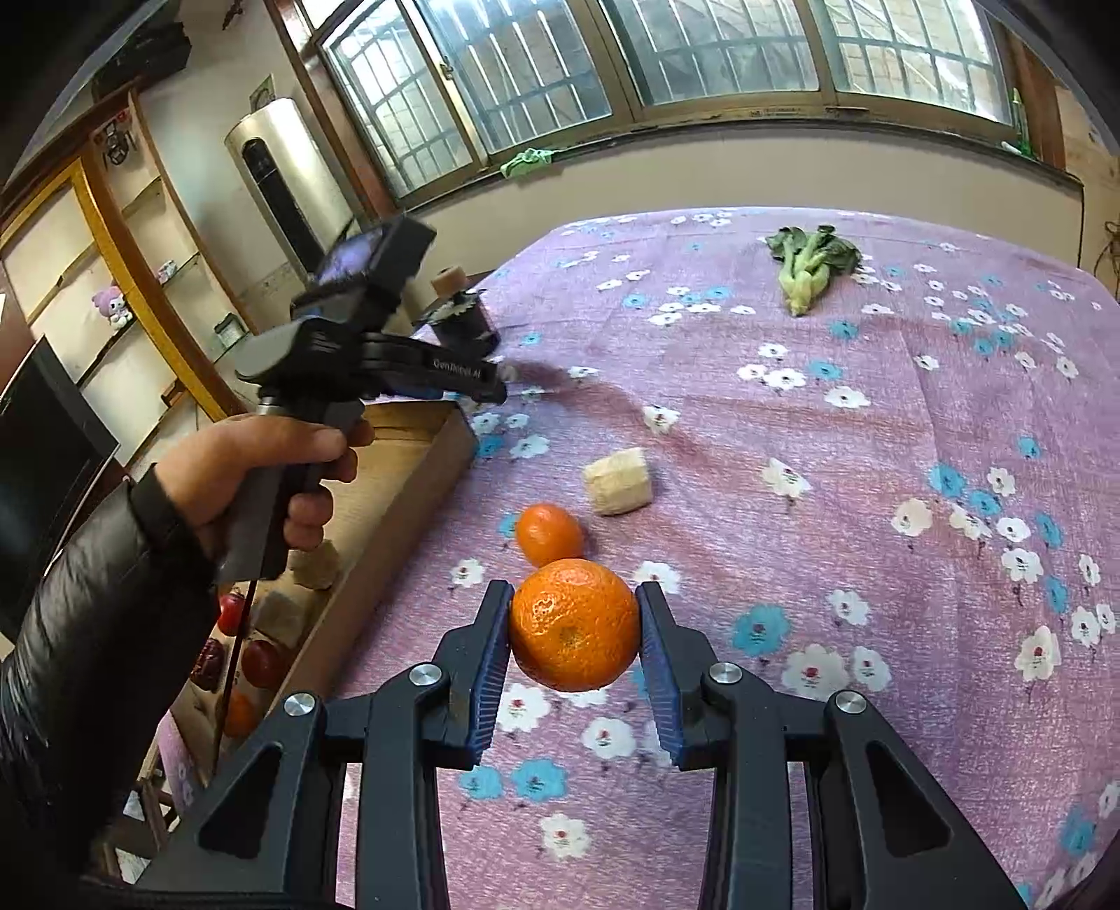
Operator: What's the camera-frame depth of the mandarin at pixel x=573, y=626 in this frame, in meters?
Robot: Its depth is about 0.101 m.
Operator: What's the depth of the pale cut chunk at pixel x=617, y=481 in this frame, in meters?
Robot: Its depth is about 0.207 m.
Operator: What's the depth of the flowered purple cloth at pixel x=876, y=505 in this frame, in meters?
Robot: Its depth is about 0.167 m.
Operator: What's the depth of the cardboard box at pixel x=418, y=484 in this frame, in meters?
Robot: Its depth is about 0.249 m.
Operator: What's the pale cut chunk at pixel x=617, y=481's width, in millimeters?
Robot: About 32 mm.
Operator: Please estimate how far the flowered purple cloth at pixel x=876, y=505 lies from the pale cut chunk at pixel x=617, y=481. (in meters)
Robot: Somewhere around 0.129 m.
